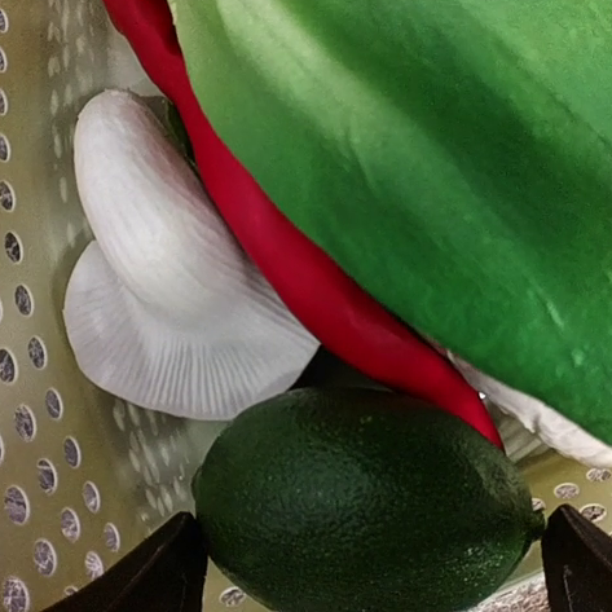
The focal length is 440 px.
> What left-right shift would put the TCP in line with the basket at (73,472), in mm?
left: 83
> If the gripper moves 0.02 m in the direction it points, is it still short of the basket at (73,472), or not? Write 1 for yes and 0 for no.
0
